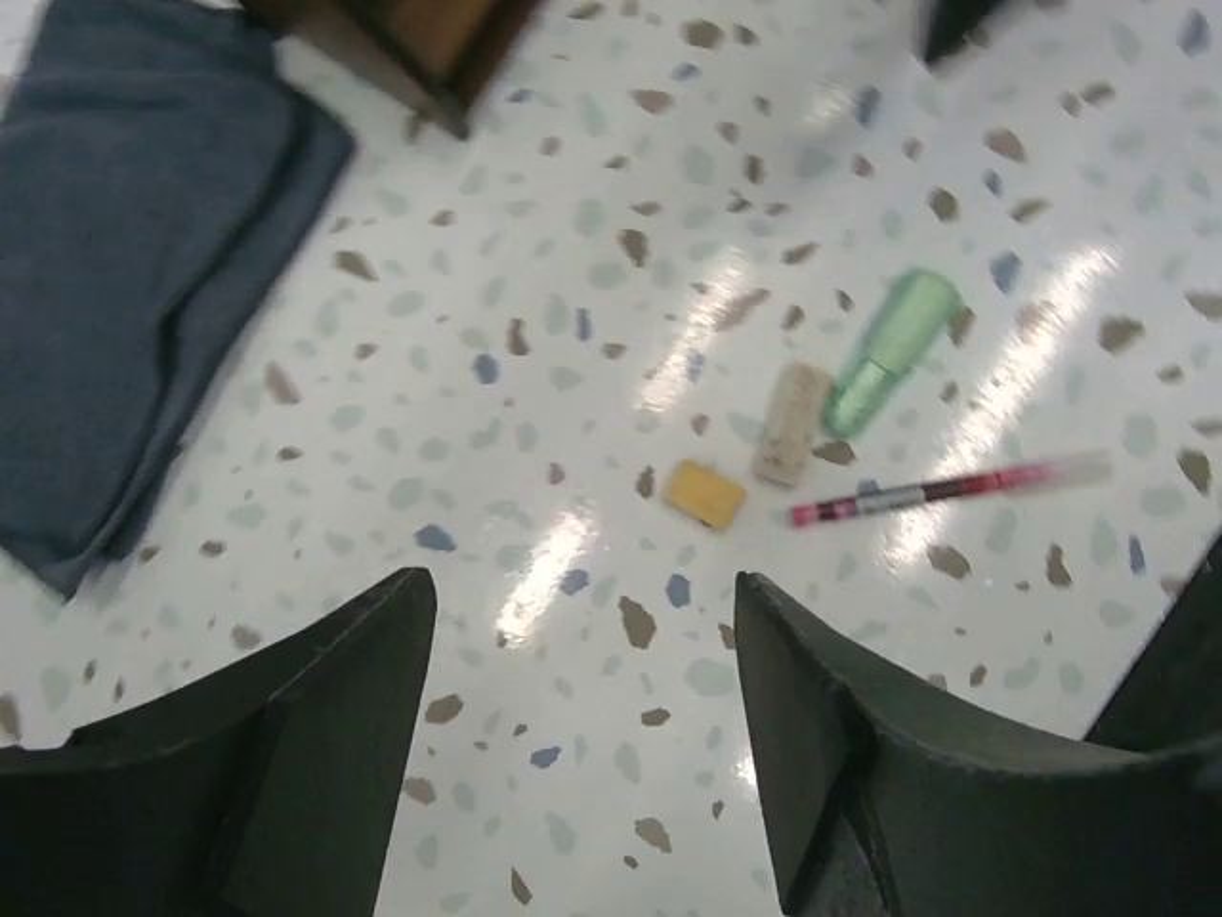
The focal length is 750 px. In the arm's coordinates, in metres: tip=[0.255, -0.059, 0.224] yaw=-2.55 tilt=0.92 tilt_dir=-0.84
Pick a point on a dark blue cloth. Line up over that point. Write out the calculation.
Dark blue cloth: pixel (167, 172)
Going straight down, the gripper lands at: (678, 545)
Error right in the image ≈ -0.266 m
Error up in the image ≈ 0.193 m
Image right, in the arm's axes = (cos(yaw), sin(yaw)) = (cos(-2.55), sin(-2.55)) = (-0.830, -0.558)
Image up, in the arm's axes = (-sin(yaw), cos(yaw)) = (0.558, -0.830)
Move = error right × image right + error up × image up = -0.266 × (-0.830, -0.558) + 0.193 × (0.558, -0.830) = (0.328, -0.012) m
New position = tip + move = (0.255, -0.059) + (0.328, -0.012) = (0.583, -0.071) m
Length of the move = √(0.328² + (-0.012)²) = 0.328 m
Lined up before moving (within 0.02 m)? 0.328 ≥ 0.02, so no
